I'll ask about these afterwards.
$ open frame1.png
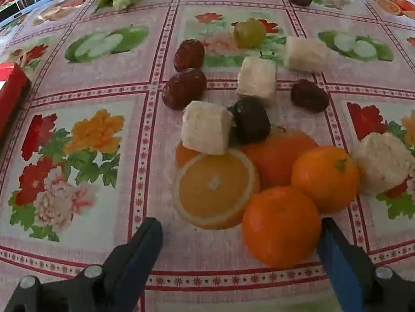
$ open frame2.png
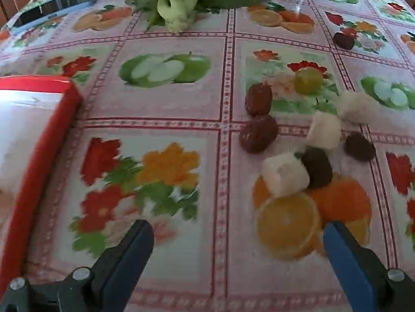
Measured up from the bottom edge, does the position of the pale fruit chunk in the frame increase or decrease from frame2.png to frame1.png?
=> increase
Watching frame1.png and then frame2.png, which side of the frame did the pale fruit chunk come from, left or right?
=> left
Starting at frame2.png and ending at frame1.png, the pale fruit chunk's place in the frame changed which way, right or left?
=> left
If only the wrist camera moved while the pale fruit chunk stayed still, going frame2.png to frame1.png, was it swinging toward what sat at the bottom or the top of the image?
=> the bottom
